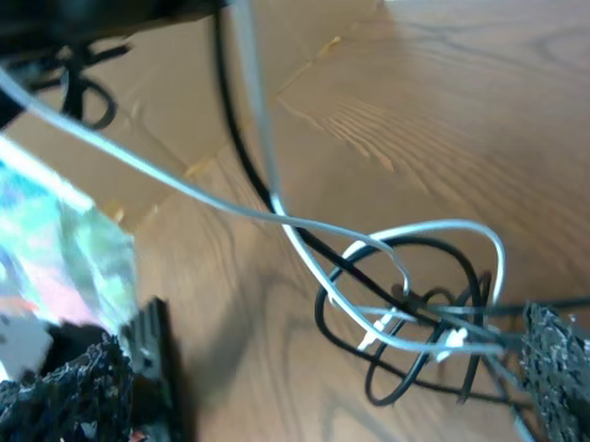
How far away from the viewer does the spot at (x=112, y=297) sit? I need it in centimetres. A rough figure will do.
approx. 103cm

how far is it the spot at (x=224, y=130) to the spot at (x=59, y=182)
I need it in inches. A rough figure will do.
approx. 15in

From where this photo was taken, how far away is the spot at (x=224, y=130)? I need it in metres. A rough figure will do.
approx. 0.93m

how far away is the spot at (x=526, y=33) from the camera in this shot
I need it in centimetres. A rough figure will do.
approx. 52cm

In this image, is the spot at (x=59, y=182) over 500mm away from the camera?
yes

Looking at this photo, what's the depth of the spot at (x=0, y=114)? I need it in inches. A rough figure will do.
approx. 7in

